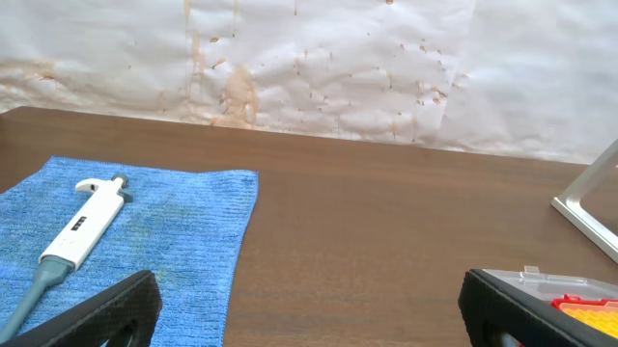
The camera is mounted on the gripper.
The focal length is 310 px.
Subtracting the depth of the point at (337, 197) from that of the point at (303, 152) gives 108 mm.
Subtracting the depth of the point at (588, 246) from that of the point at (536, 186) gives 127 mm.
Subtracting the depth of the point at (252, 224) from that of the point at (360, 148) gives 213 mm.
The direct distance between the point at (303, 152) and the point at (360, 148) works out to 113 mm.
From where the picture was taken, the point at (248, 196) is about 414 mm away.
